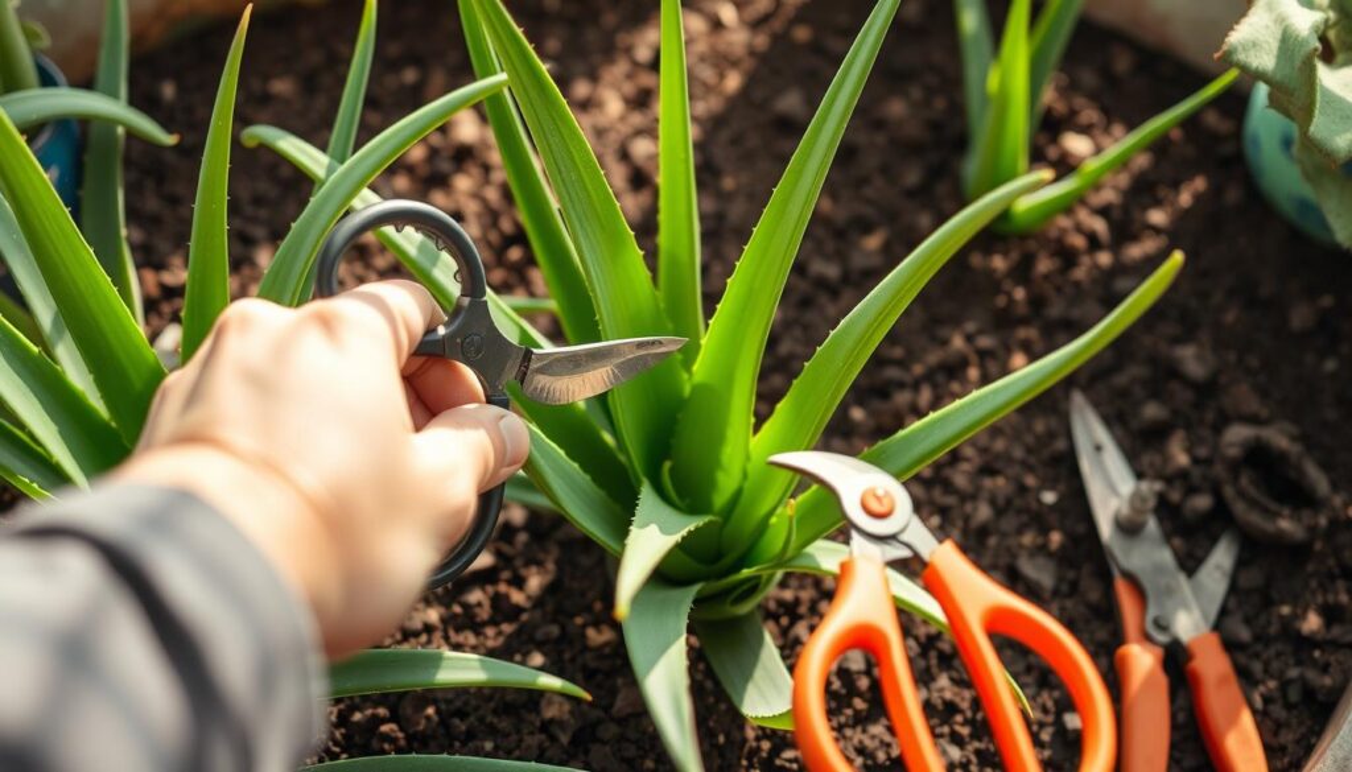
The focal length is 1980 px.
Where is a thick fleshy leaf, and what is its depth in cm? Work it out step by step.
Position in the image: (967, 415)
Opposite edges: (747, 560), (1182, 264)
Size in pixels = √((1182 - 747)² + (560 - 264)²) = 526 px
True size ≈ 16.6 cm
Depth = focal length · true size / size in pixels = 1980 · 16.6 / 526 = 62.5 cm
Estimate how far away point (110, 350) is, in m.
0.612
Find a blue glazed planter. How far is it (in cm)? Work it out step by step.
Position in the image: (1281, 168)
Opposite edges: (1249, 95), (1319, 242)
Size in pixels = √((1319 - 1249)² + (242 - 95)²) = 163 px
True size ≈ 6.7 cm
Depth = focal length · true size / size in pixels = 1980 · 6.7 / 163 = 81.4 cm
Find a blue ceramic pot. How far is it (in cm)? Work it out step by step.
Position in the image: (58, 144)
Opposite edges: (45, 57), (71, 213)
Size in pixels = √((71 - 45)² + (213 - 57)²) = 158 px
True size ≈ 6.0 cm
Depth = focal length · true size / size in pixels = 1980 · 6.0 / 158 = 75.2 cm
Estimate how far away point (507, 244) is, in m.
0.833
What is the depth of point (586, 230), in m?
0.635
